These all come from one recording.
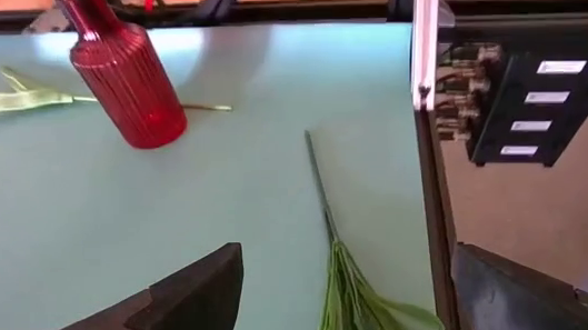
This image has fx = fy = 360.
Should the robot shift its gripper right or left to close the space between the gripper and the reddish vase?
left
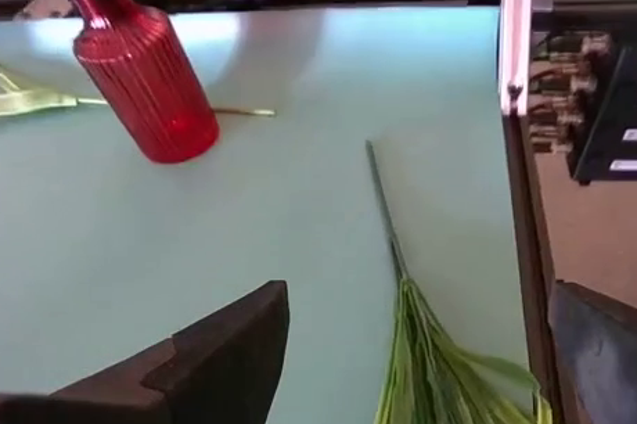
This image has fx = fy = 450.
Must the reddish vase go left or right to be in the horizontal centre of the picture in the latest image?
right
